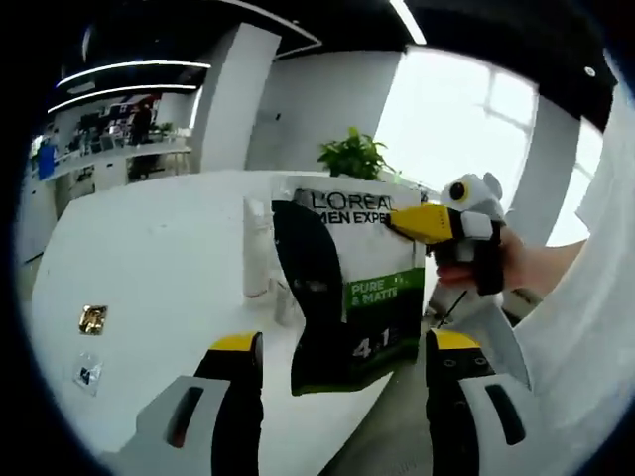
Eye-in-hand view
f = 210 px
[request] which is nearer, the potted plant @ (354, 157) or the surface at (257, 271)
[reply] surface at (257, 271)
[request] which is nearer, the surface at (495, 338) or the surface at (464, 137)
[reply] surface at (495, 338)
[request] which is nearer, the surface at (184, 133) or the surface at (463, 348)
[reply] surface at (463, 348)
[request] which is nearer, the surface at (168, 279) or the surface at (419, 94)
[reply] surface at (168, 279)
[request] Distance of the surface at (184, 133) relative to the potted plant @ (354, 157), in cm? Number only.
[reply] 438.1
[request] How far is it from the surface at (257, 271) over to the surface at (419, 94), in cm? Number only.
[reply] 259.0
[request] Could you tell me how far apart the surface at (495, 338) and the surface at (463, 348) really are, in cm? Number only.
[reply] 19.7
